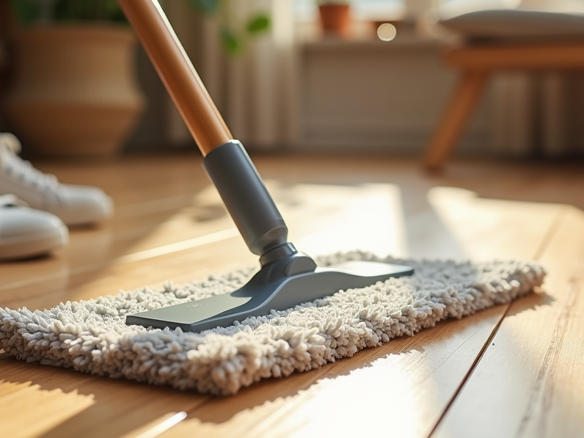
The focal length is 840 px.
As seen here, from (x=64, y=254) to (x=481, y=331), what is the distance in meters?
0.58

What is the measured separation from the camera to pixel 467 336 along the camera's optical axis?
621mm

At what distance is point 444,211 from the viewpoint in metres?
1.40

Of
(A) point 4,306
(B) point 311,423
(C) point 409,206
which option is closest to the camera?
(B) point 311,423

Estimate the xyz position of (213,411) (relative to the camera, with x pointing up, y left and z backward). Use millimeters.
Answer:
(-106, 43, -466)

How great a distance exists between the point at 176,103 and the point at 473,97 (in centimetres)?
170

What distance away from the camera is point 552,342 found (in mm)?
611

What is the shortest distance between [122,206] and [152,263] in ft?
2.03

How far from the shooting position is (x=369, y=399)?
486mm

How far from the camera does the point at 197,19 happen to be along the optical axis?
3223mm

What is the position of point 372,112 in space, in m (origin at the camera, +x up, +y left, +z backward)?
(0.41, -0.31, -3.22)

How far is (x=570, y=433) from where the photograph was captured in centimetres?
44

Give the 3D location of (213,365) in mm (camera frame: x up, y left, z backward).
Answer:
(-83, 44, -478)

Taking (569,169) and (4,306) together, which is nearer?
(4,306)

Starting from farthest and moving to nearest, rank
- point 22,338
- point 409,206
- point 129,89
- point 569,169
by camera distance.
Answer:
point 129,89 > point 569,169 > point 409,206 > point 22,338

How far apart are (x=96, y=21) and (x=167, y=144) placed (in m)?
0.73

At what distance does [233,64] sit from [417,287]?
257cm

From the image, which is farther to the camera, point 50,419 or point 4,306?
point 4,306

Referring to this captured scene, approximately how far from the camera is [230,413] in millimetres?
462

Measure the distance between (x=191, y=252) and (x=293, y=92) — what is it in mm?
2187

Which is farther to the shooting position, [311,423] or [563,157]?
[563,157]

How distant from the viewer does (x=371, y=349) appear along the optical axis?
1.91ft

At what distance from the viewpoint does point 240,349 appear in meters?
0.49
